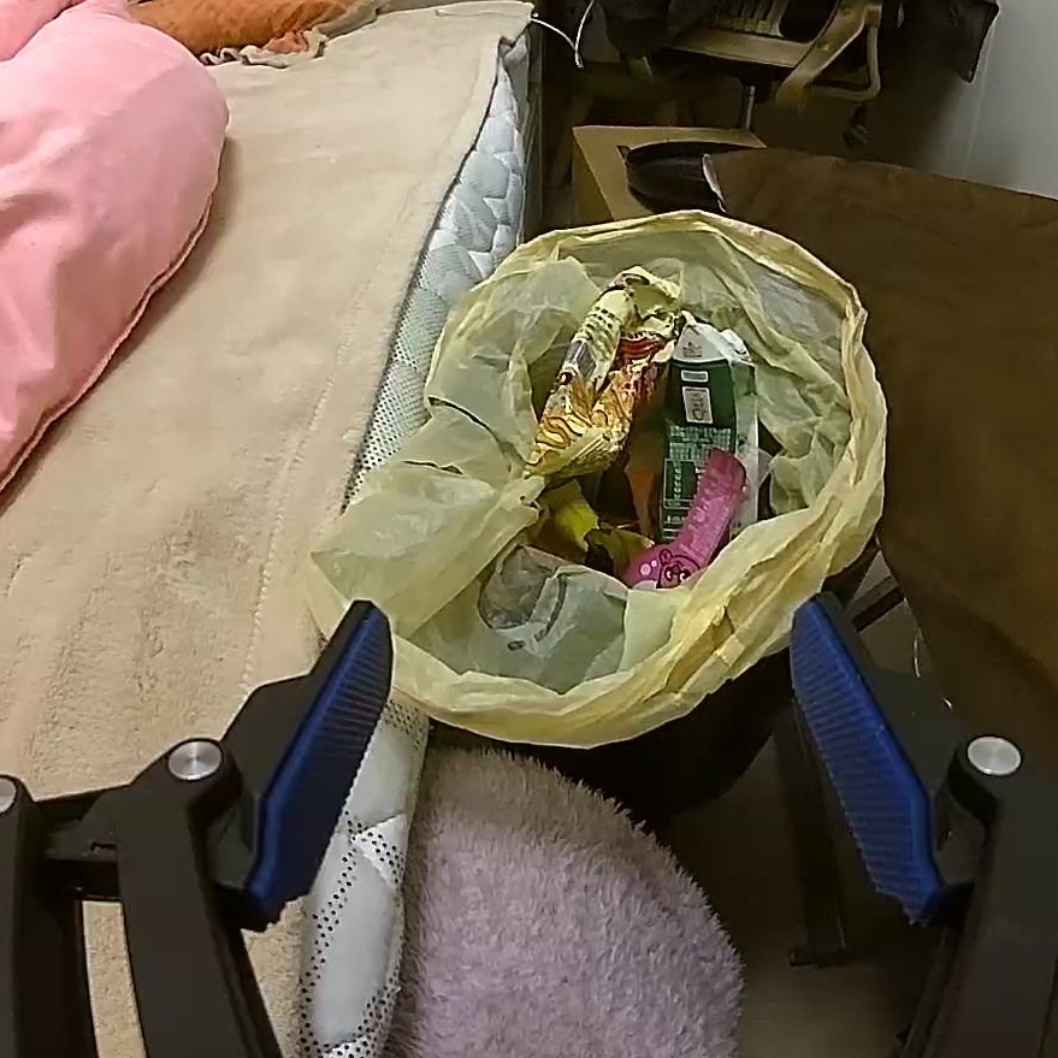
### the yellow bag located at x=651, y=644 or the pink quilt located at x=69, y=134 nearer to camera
The yellow bag

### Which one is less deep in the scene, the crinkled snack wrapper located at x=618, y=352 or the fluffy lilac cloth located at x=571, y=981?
The fluffy lilac cloth

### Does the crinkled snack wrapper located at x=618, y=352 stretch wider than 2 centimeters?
Yes

